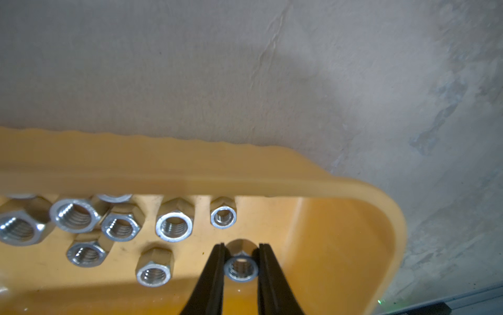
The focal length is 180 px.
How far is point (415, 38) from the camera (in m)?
0.108
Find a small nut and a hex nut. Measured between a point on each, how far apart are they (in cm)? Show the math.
Small nut: at (124, 219), depth ≈ 10.9 cm
Hex nut: at (89, 248), depth ≈ 11.9 cm
Offset across the image ≈ 3.8 cm
Depth offset = 11.9 − 10.9 = 1.0 cm
Distance = √(offset across the image² + depth offset²) = √(3.8² + 1.0²) = 3.9 cm
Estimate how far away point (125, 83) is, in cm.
9.0
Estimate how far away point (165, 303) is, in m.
0.154
